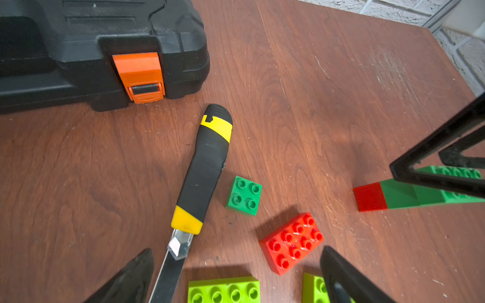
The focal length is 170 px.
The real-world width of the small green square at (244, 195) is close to 3.2 centimetres.
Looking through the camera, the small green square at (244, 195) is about 17.9 centimetres away.
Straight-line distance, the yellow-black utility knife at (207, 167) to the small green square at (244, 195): 4.8 centimetres.
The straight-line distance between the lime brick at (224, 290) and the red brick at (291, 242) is 7.5 centimetres.
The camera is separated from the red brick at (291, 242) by 17.3 centimetres.
